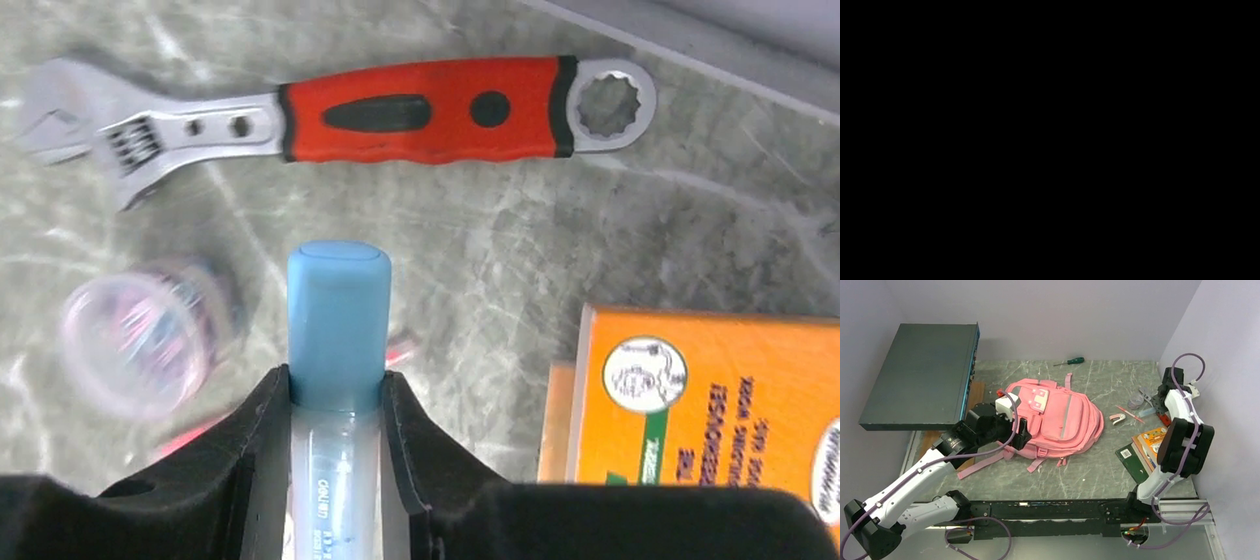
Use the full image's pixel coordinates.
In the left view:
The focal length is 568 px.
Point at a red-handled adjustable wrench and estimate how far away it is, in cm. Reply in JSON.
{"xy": [319, 124], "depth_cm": 21.3}
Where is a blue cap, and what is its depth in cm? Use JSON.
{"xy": [338, 315], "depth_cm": 12.8}
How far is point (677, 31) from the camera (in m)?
0.19
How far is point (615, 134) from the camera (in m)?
0.20
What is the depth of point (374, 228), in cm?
23.5
